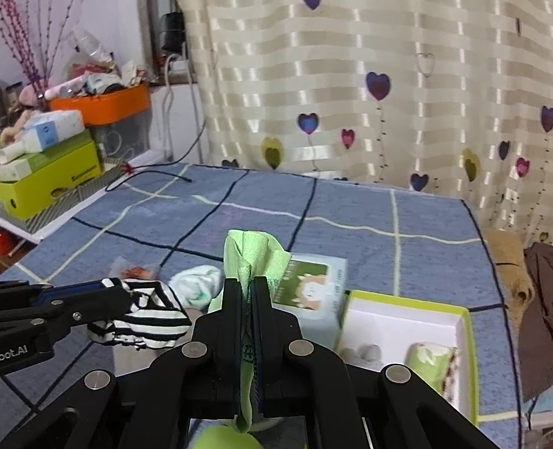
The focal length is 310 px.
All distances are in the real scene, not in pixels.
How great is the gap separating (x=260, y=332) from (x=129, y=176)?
0.747 meters

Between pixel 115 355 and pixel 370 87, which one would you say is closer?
pixel 115 355

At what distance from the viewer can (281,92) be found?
63.1cm

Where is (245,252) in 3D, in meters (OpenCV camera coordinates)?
(-0.014, 0.012, 0.137)

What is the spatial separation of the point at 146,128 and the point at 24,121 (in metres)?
0.404

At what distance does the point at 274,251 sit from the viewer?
0.147 m

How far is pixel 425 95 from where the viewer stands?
0.558 m

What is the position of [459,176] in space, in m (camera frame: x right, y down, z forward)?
(0.448, -0.109, 0.659)

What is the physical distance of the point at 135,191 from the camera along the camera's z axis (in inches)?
24.87

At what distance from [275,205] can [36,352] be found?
504 millimetres

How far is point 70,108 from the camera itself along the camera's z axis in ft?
2.141

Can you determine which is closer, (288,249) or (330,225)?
(288,249)

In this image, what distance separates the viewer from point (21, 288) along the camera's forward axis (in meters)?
0.147

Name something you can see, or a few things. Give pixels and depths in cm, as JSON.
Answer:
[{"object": "box", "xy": [465, 348], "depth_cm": 28.6}, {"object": "bin", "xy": [105, 105], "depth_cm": 65.6}]

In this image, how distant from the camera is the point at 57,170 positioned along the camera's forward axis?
1.946ft

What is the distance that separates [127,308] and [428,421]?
17.4 centimetres

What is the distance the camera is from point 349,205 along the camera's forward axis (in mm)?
584

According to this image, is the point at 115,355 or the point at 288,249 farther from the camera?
the point at 288,249
